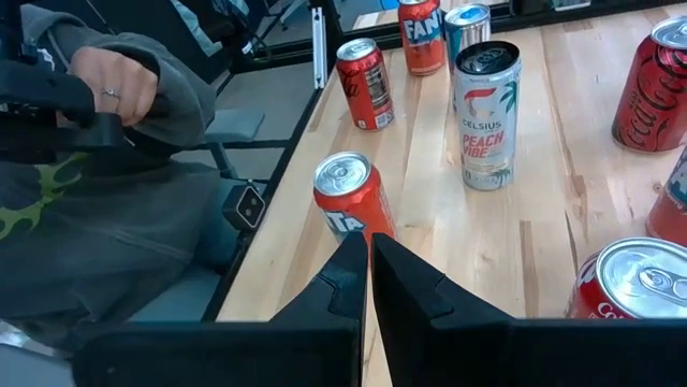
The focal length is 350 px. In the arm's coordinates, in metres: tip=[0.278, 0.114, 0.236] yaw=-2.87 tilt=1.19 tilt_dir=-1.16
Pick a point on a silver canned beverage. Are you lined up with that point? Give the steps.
Silver canned beverage: at (487, 62)
Where the gripper would land if lowered straight down: below the image
Offset right in the image ≈ 0.099 m
Offset up in the image ≈ 0.237 m
Image right, in the arm's axes = (cos(yaw), sin(yaw)) = (cos(-2.87), sin(-2.87)) = (-0.963, -0.268)
Image up, in the arm's axes = (-sin(yaw), cos(yaw)) = (0.268, -0.963)
Move = offset right × image right + offset up × image up = 0.099 × (-0.963, -0.268) + 0.237 × (0.268, -0.963) = (-0.032, -0.255) m
New position = tip + move = (0.278, 0.114) + (-0.032, -0.255) = (0.246, -0.141) m
Distance to move = √((-0.032)² + (-0.255)²) = 0.257 m
Lined up (within 0.02 m)? 0.257 ≥ 0.02, so no
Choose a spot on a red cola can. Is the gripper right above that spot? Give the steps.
Red cola can: at (649, 123)
Where the gripper would land if lowered straight down: below the image
Offset right in the image ≈ 0.251 m
Offset up in the image ≈ 0.232 m
Image right, in the arm's axes = (cos(yaw), sin(yaw)) = (cos(-2.87), sin(-2.87)) = (-0.963, -0.268)
Image up, in the arm's axes = (-sin(yaw), cos(yaw)) = (0.268, -0.963)
Move = offset right × image right + offset up × image up = 0.251 × (-0.963, -0.268) + 0.232 × (0.268, -0.963) = (-0.180, -0.291) m
New position = tip + move = (0.278, 0.114) + (-0.180, -0.291) = (0.098, -0.177) m
Distance to move = √((-0.180)² + (-0.291)²) = 0.342 m
Lined up (within 0.02 m)? 0.342 ≥ 0.02, so no
